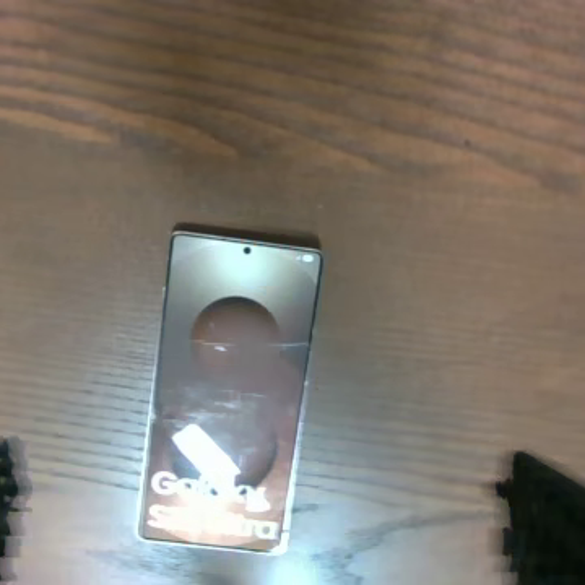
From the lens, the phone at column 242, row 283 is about 0.265 m away.
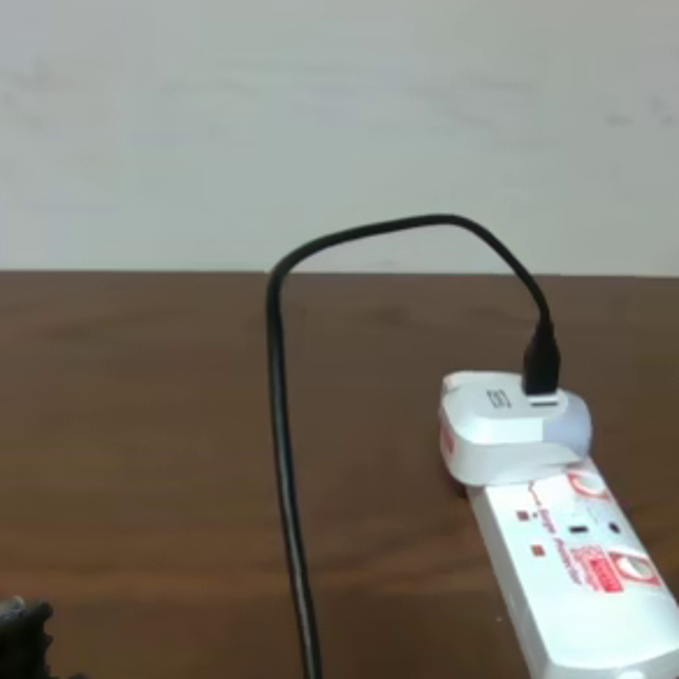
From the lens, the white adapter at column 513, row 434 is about 0.341 m away.
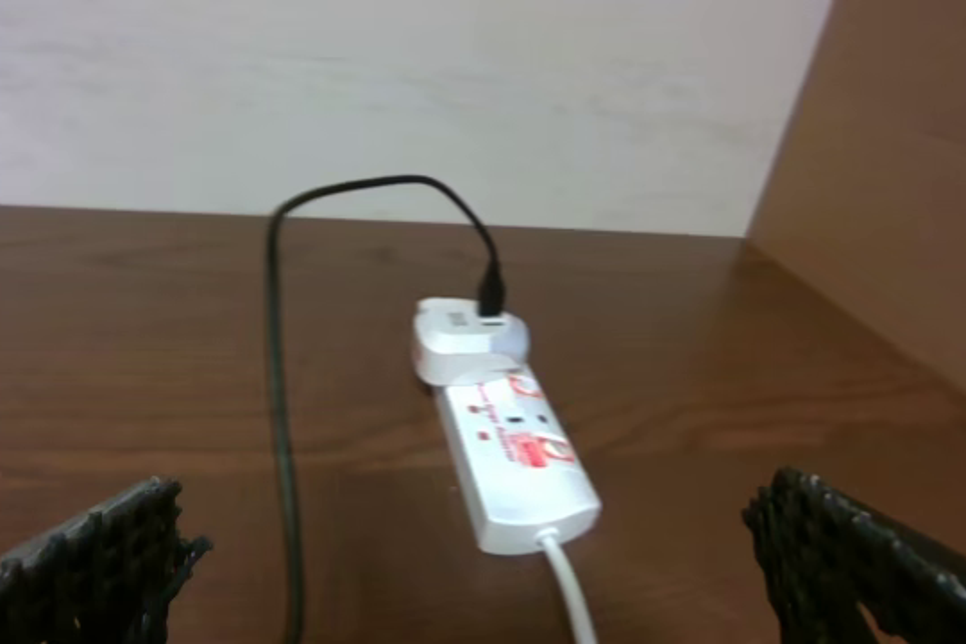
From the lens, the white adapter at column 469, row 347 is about 0.343 m away.
